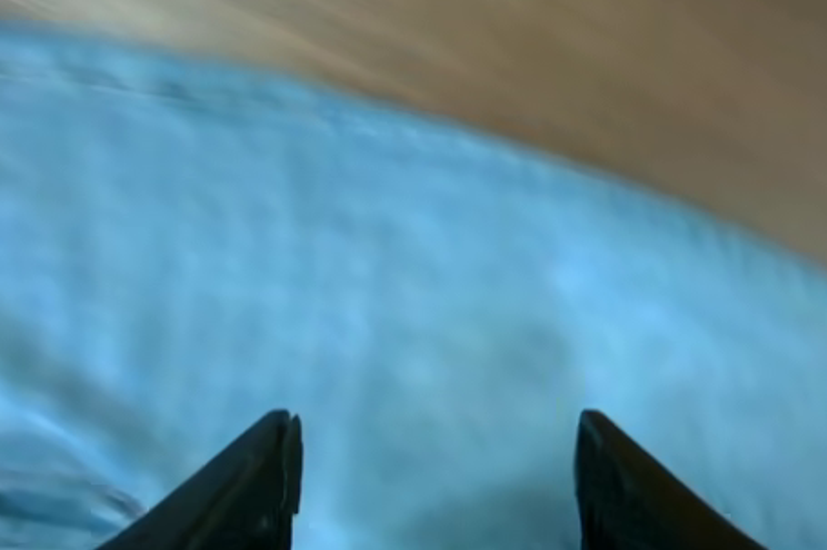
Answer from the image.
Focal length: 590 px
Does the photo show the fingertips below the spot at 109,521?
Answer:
No.
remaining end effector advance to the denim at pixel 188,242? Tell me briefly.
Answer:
It's 166 millimeters.
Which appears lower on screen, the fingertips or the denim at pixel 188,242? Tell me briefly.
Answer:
The fingertips are lower in the picture.
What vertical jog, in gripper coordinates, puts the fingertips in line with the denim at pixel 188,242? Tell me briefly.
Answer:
Go 49 millimeters down.
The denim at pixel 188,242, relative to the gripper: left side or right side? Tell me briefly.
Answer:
Confirmed: left.
